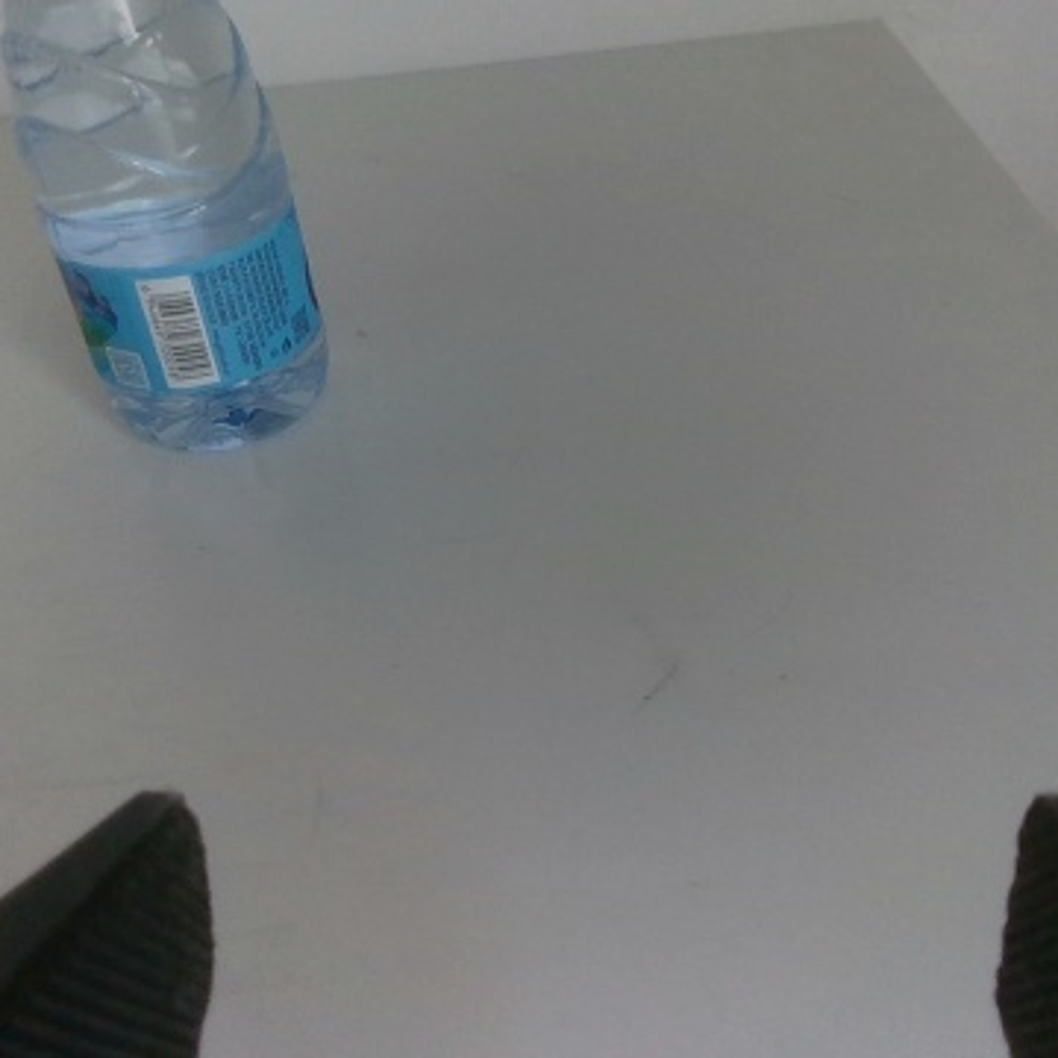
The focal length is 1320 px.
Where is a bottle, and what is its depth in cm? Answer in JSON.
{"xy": [151, 157], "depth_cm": 33.2}
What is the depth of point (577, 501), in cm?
35.4
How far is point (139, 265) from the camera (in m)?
0.343
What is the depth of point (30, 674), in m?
0.317
